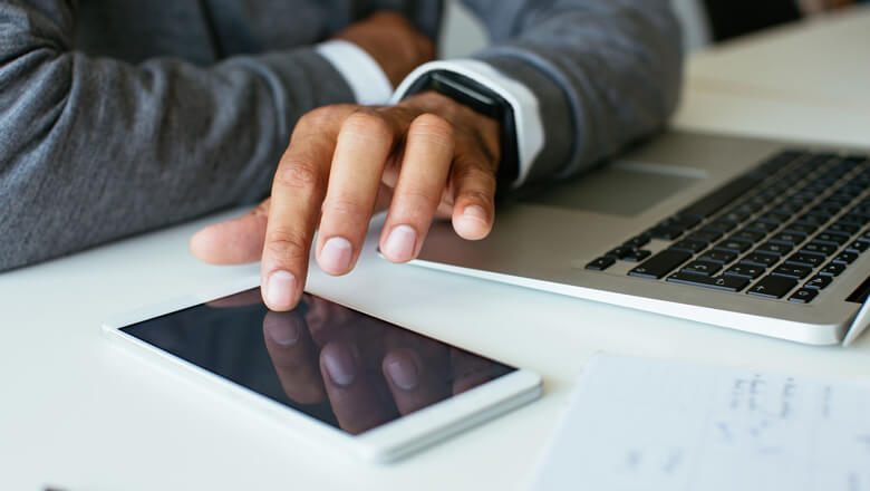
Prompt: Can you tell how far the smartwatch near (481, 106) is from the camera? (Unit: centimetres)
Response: 67.2 centimetres

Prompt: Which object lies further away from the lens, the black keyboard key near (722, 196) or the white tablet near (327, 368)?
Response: the black keyboard key

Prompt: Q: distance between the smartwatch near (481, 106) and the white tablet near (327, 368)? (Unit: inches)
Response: 9.2 inches

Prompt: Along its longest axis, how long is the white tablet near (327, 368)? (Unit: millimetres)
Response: 175 millimetres

